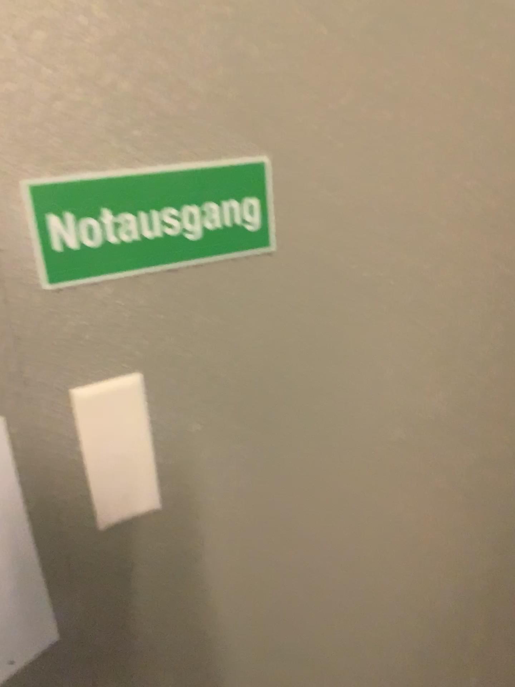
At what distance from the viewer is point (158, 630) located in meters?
0.85

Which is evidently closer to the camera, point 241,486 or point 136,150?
point 136,150

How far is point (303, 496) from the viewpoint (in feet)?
2.99

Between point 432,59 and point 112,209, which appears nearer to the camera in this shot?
point 112,209

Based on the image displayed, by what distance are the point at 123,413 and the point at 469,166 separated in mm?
608

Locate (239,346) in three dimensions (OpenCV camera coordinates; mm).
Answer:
(-24, 14, 784)

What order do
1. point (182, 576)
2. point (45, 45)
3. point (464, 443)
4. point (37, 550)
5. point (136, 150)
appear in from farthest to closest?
point (464, 443) > point (182, 576) > point (37, 550) > point (136, 150) > point (45, 45)

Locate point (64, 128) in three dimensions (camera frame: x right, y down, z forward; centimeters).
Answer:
(-21, -22, 61)

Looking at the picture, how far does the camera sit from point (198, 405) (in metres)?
0.78

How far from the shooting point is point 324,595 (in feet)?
3.25

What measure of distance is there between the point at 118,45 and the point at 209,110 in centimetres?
12

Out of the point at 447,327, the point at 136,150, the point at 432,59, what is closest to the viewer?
the point at 136,150

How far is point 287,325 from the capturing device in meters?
0.80

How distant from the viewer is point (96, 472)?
74cm

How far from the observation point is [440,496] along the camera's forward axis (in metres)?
1.03

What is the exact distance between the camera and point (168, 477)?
79 centimetres

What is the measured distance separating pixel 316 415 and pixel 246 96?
465 mm

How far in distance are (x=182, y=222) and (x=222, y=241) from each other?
60 mm

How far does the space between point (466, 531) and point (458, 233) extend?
0.57 m

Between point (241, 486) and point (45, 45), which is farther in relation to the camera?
point (241, 486)

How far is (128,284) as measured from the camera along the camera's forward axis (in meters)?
0.69

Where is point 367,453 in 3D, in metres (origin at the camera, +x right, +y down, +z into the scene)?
(0.18, 0.20, 0.94)

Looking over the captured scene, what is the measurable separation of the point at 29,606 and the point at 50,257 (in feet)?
1.45
